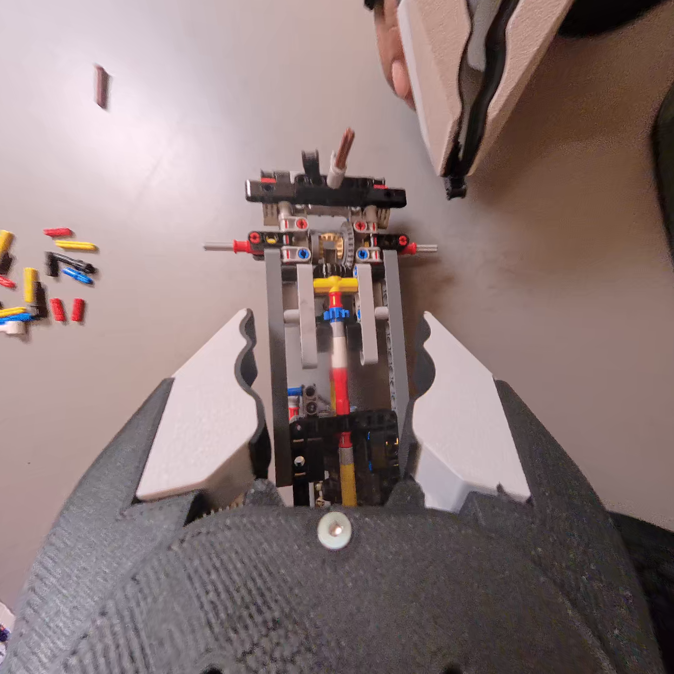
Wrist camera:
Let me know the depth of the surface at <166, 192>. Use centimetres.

About 19.4 centimetres.

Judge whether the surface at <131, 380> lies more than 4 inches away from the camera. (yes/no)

yes

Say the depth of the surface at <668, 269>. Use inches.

The camera is 7.7 inches from the surface at <668, 269>.

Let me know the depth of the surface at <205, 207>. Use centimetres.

Its depth is about 19.4 centimetres.

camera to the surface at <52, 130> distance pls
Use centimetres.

Approximately 19.3 centimetres.

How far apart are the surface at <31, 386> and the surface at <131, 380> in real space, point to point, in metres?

The distance is about 0.068 metres.

